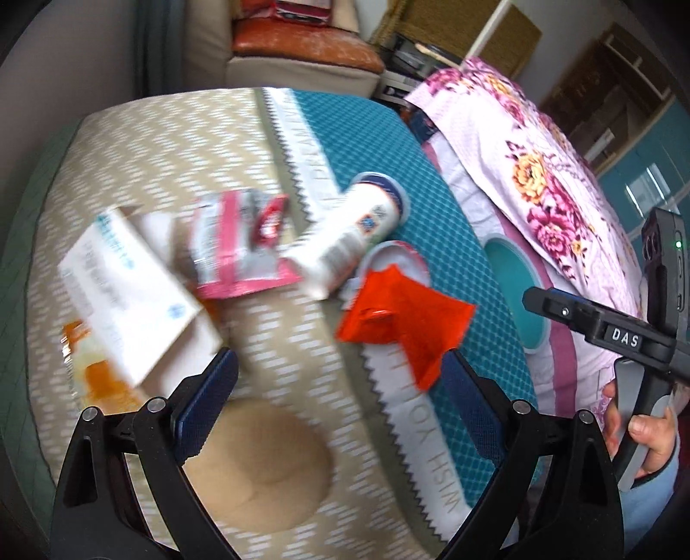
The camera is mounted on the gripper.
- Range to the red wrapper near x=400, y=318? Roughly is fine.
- 0.17 metres.
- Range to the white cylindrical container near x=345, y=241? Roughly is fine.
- 0.18 metres.
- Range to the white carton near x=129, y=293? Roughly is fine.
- 0.12 metres.
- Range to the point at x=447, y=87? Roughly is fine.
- 0.56 metres.
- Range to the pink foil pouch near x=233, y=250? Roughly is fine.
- 0.16 metres.
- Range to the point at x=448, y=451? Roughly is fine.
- 0.18 metres.
